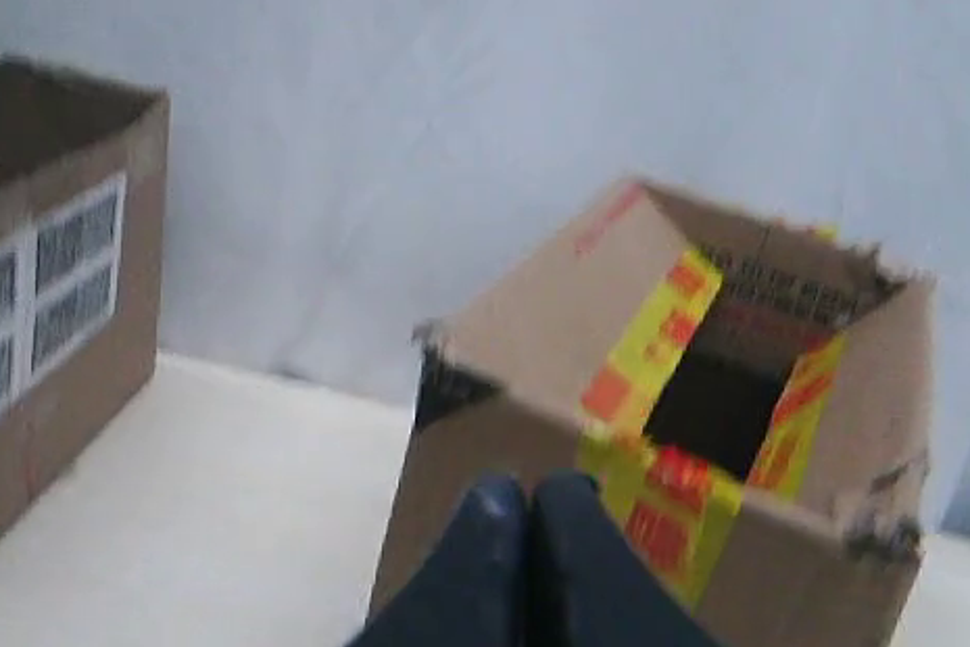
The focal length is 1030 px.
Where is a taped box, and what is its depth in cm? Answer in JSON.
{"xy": [726, 362], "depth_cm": 63.5}
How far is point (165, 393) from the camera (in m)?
0.724
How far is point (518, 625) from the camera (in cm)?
8.9
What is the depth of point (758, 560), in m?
0.335
